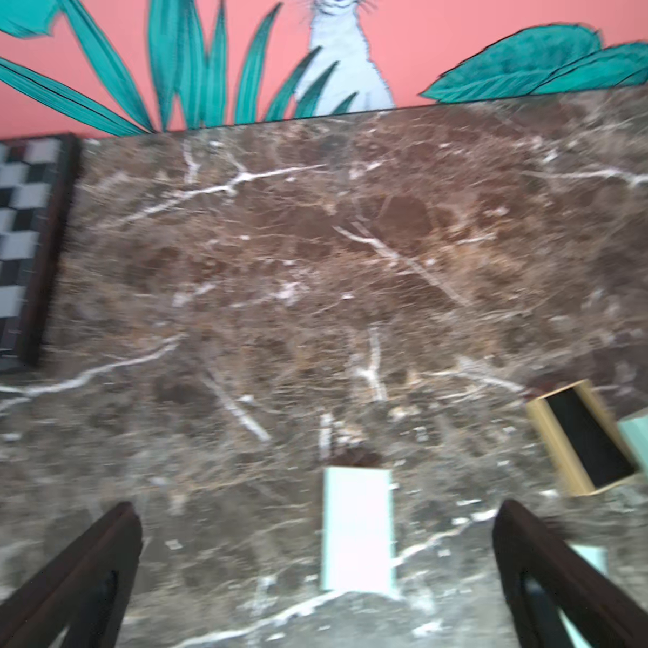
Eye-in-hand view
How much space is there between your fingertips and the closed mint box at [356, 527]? around 21.6 cm
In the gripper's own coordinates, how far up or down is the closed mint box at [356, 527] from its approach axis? down by 17.7 cm
